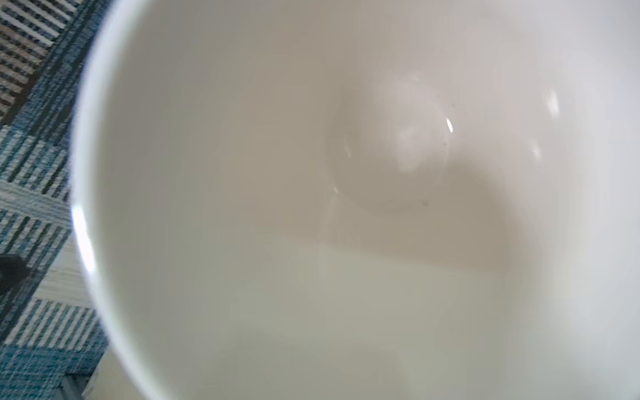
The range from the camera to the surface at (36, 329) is 0.70 m.
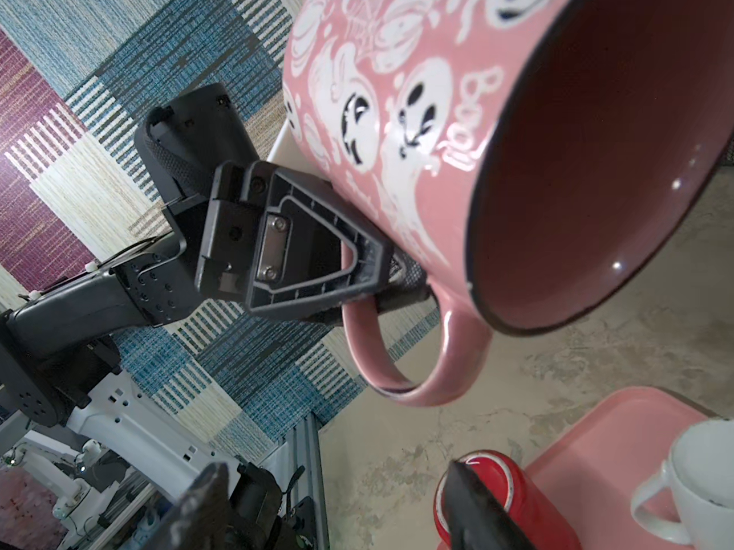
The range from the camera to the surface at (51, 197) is 0.64 m.
